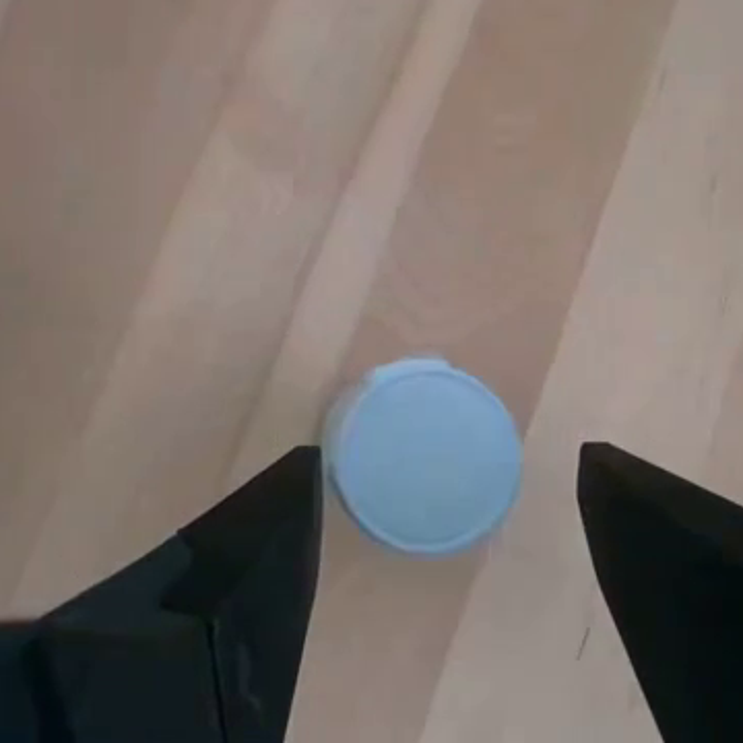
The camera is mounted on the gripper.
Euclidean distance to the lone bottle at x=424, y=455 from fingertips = 0.017 metres
